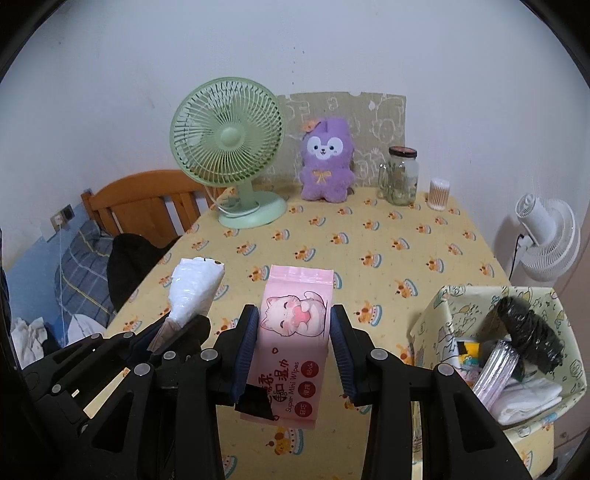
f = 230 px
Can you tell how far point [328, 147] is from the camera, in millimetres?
Maybe 501 millimetres.
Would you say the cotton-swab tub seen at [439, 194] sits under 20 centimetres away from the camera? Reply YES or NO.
NO
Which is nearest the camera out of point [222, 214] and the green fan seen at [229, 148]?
The green fan seen at [229, 148] is the nearer one.
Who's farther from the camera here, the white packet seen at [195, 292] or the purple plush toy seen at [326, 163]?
The purple plush toy is deeper.
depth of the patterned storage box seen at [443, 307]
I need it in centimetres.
Around 16.2 centimetres.
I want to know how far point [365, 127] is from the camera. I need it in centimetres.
Point [365, 127] sits about 52.0 centimetres away.
